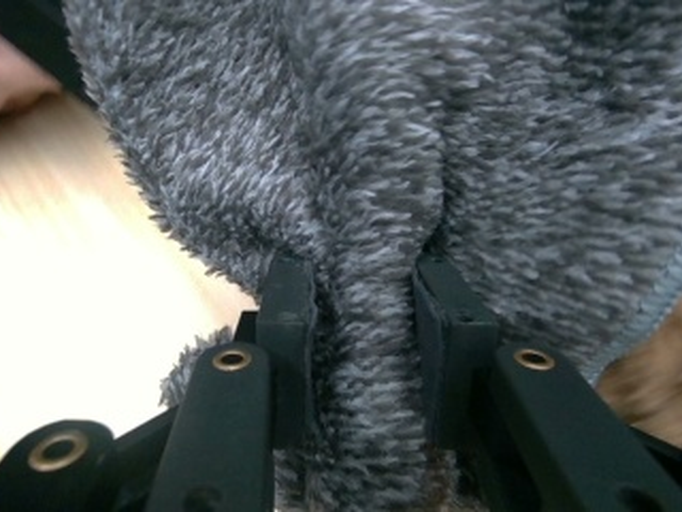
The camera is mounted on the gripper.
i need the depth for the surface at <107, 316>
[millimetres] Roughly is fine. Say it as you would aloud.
One hundred ninety-nine millimetres.

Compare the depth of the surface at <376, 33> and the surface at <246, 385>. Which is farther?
The surface at <376, 33>.

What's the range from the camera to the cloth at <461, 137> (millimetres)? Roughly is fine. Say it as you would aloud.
One hundred millimetres.

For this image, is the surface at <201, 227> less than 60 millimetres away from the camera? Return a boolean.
False

